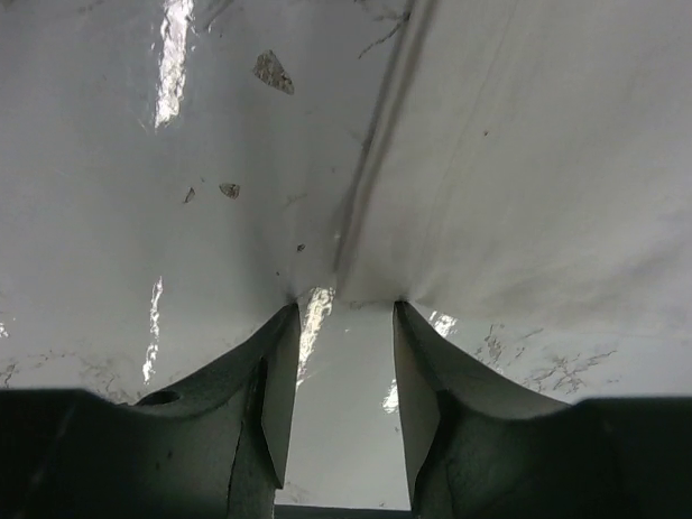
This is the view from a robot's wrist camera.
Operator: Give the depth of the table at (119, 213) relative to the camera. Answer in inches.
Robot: About 4.8 inches from the camera.
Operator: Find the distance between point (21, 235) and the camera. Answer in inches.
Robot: It's 4.8 inches away.
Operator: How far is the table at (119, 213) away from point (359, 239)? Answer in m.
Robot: 0.068 metres or so.
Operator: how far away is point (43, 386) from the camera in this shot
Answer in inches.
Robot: Roughly 6.3 inches.
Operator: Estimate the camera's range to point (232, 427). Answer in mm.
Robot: Approximately 65 millimetres.
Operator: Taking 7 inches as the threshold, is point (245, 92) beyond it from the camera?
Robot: no
